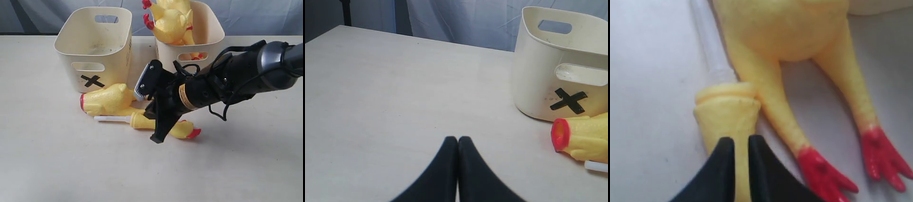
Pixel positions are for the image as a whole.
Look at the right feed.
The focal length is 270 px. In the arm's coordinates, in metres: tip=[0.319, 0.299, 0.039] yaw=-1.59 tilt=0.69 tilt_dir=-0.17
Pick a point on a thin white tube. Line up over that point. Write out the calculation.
Thin white tube: pixel (708, 35)
Spot straight below the gripper: (736, 161)
Offset right in the image ≈ -0.017 m
Offset up in the image ≈ 0.093 m
Image right, in the arm's axes = (cos(yaw), sin(yaw)) = (cos(-1.59), sin(-1.59)) = (-0.019, -1.000)
Image up, in the arm's axes = (-sin(yaw), cos(yaw)) = (1.000, -0.019)
Move = offset right × image right + offset up × image up = -0.017 × (-0.019, -1.000) + 0.093 × (1.000, -0.019) = (0.093, 0.015) m
New position = tip + move = (0.319, 0.299) + (0.093, 0.015) = (0.412, 0.314) m
Length of the move = √(0.093² + 0.015²) = 0.094 m
Lined up already (within 0.02 m)? 0.094 ≥ 0.02, so no
